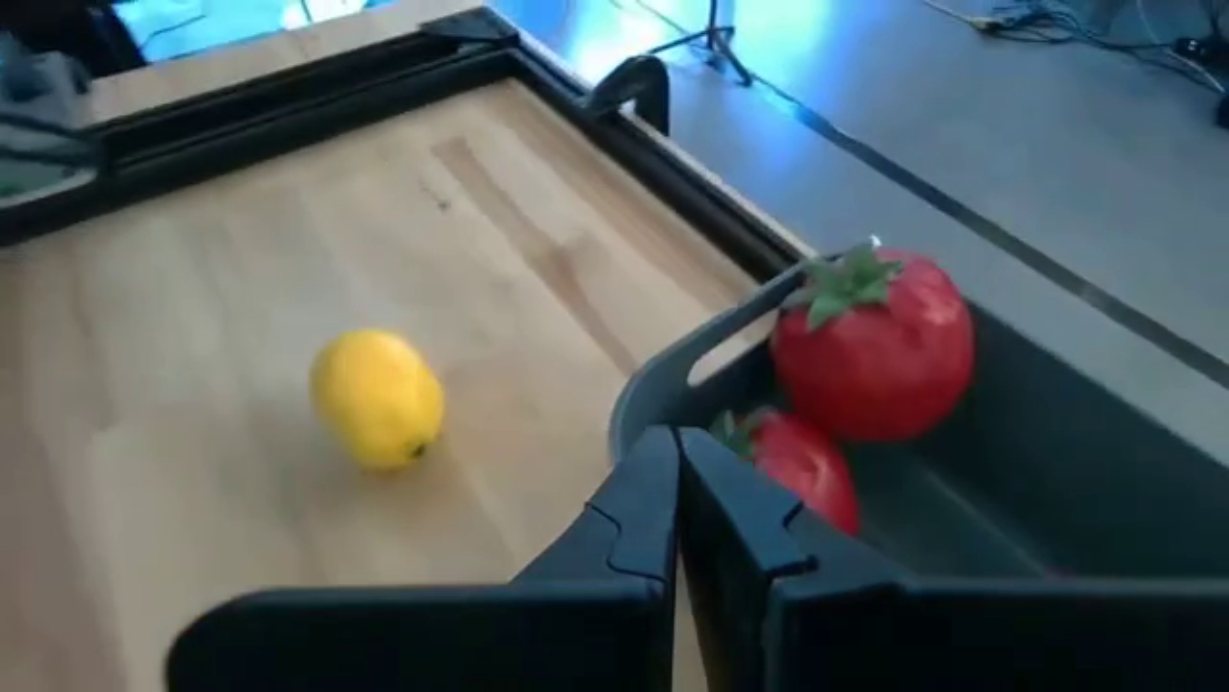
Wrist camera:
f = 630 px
[request] would the yellow lemon at <377, 393> be more than 8 cm across
[reply] No.
[request] With the gripper opened to 3.8 cm, will the tomato at <872, 335> fit between the fingers?
[reply] No.
[request] Which would the camera see as farther away: the tomato at <872, 335> or the yellow lemon at <377, 393>?
[reply] The yellow lemon.
